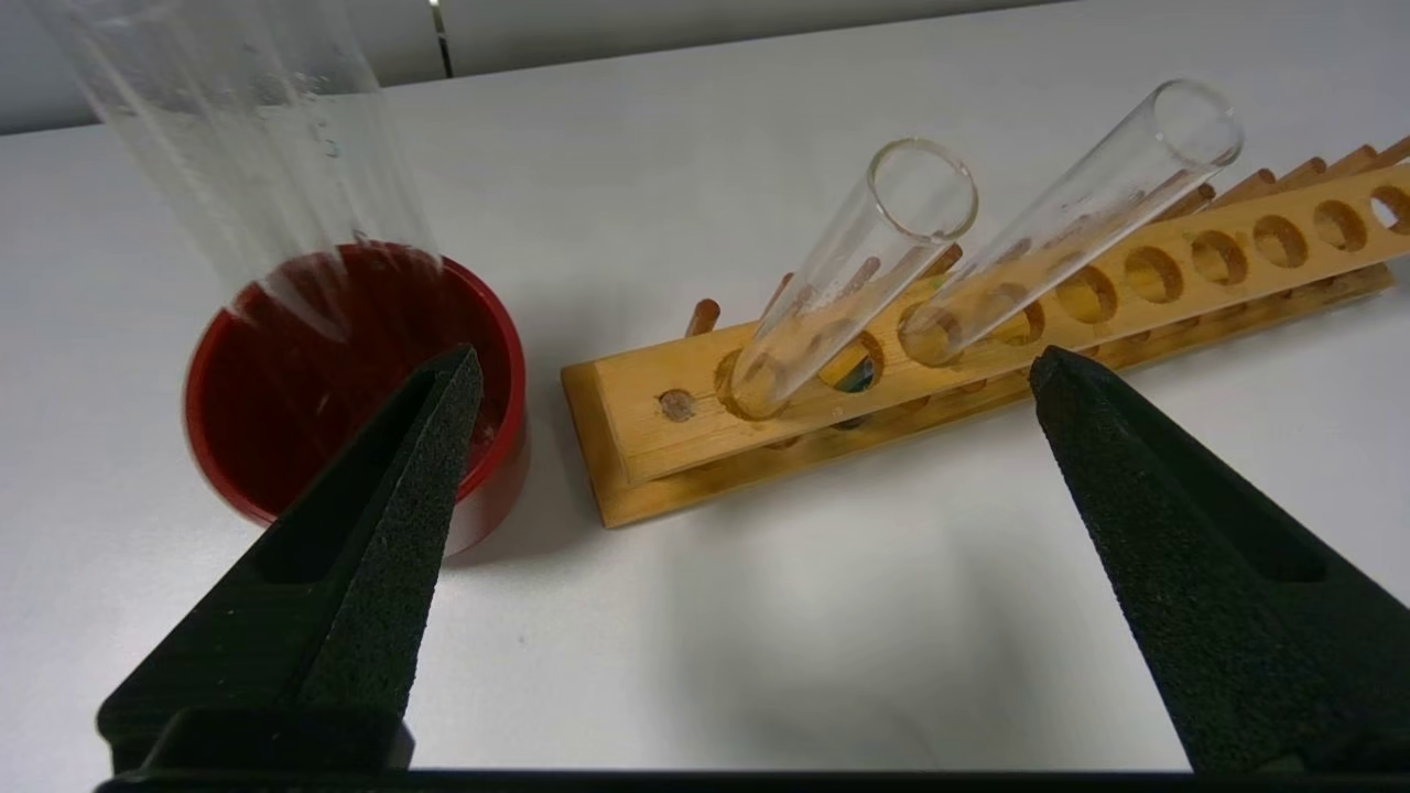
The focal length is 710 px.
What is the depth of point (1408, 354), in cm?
35.9
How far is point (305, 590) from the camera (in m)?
0.07
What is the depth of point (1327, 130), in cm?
40.8
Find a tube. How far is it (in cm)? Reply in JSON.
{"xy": [1177, 139], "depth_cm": 12.4}
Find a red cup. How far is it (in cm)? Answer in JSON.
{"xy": [261, 447], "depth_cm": 18.7}
